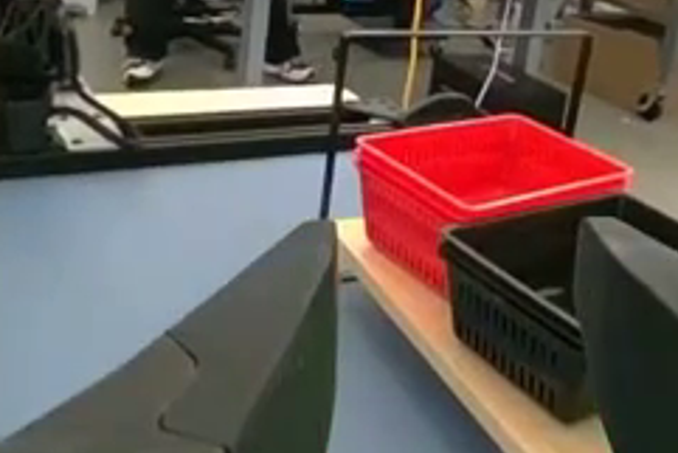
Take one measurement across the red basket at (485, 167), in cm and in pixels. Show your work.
True size ≈ 16.3 cm
Opposite edges: (367, 220), (629, 181)
Apparent size = √((629 − 367)² + (220 − 181)²) = 265 px
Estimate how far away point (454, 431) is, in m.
0.491
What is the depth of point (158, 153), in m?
0.756
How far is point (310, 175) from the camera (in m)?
0.785
